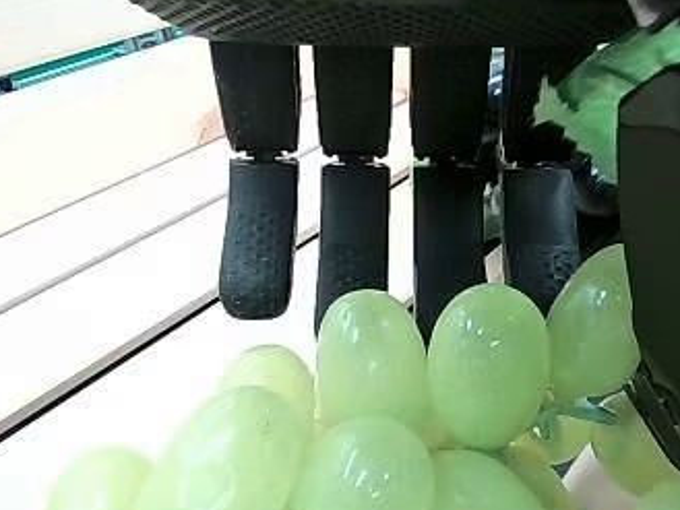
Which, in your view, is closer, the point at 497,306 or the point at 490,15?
the point at 490,15

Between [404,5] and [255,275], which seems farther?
[255,275]

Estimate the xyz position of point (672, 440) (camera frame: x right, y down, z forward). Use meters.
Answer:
(0.049, 0.027, 0.089)

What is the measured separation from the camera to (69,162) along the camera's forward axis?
326 mm

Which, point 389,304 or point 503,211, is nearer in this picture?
point 389,304

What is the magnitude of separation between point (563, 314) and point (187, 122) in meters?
0.304

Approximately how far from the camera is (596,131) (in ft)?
0.380

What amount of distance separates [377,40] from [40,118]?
27.8 centimetres

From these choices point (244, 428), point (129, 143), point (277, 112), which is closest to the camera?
point (244, 428)

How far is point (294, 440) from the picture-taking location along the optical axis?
9.6cm

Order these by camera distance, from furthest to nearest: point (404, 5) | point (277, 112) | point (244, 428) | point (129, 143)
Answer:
1. point (129, 143)
2. point (277, 112)
3. point (244, 428)
4. point (404, 5)

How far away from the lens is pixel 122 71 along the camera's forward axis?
13.11 inches

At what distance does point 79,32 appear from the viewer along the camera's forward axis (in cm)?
31.4

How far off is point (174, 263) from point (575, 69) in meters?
0.213

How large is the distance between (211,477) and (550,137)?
0.092m

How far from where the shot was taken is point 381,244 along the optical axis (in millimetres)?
144

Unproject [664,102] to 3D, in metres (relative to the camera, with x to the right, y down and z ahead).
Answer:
(0.035, -0.016, 0.064)

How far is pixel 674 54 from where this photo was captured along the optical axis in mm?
68

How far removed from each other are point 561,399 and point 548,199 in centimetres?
4.8

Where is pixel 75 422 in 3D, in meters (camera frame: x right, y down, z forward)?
(-0.084, 0.053, 0.211)

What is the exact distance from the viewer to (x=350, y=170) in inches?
5.69

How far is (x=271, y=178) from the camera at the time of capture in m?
0.140

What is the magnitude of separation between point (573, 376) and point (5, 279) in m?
0.253
